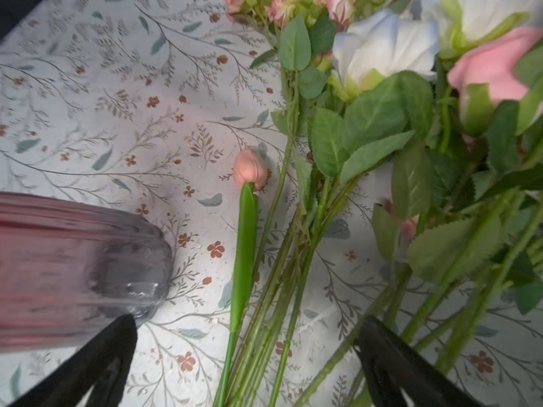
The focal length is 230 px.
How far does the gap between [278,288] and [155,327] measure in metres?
0.122

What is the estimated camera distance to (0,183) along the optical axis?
24.3cm

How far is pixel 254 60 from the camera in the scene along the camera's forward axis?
0.294m

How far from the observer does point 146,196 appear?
0.797 ft

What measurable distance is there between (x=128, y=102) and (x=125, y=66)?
2.27 inches

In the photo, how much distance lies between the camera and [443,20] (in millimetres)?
170

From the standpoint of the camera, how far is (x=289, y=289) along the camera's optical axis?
0.197 meters

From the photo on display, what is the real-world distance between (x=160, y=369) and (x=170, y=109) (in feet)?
0.869

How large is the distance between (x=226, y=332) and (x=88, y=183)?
0.724 feet

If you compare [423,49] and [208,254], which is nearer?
[423,49]

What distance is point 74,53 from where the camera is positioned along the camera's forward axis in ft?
0.974

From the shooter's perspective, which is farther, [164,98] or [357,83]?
[164,98]

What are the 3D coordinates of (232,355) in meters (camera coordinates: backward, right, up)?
(-0.191, -0.033, -0.119)

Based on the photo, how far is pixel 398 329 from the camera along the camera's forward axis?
0.706 ft

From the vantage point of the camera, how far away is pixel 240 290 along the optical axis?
184 millimetres

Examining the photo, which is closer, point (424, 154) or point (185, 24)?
point (424, 154)

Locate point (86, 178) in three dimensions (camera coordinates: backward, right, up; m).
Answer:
(-0.247, -0.218, 0.027)

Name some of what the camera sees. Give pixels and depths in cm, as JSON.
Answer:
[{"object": "outlying tulip", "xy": [249, 169], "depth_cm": 22.0}]
